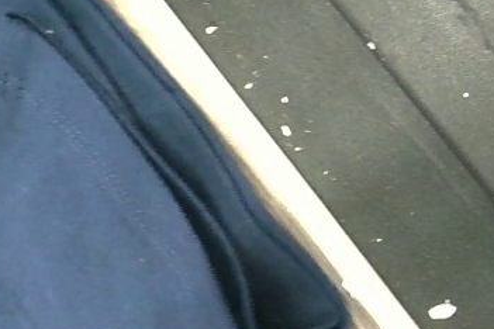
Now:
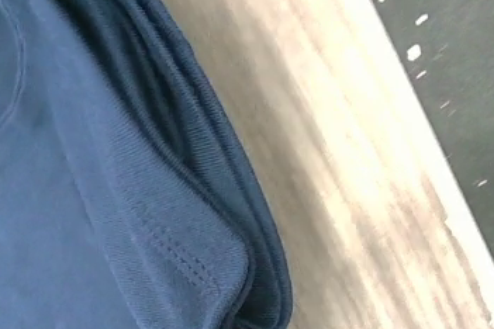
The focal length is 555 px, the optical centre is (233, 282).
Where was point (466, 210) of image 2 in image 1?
[368, 270]
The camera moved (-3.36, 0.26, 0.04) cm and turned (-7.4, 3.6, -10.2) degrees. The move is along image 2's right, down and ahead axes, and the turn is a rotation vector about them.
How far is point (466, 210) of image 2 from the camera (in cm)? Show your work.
Match in image 1: (368, 270)
Lens distortion: small
Without the rotation = (368, 270) rotated by (7.4, -3.6, 10.2) degrees = (339, 220)
Parallax in x = 339 − 466 = -127 px
Pixels from centre = 339 − 233 = 106 px
Depth = (focal length × move right − pixels from centre × move ahead) ÷ parallax = (555 × (-3.36) − 106 × 0.04) ÷ (-127) = (-1864.8 − 4.24) ÷ (-127) = -1869.04 ÷ (-127) = 14.7 cm
